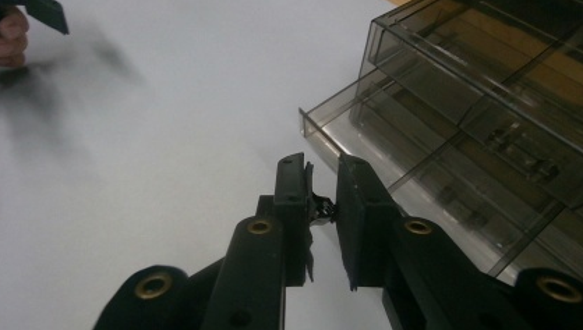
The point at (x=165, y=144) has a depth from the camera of 11 inches.
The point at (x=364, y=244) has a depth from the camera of 3 inches.
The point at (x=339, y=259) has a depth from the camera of 9 inches.
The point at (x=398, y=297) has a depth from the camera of 3 inches.
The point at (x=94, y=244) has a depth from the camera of 9 inches.
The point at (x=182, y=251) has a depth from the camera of 9 inches.
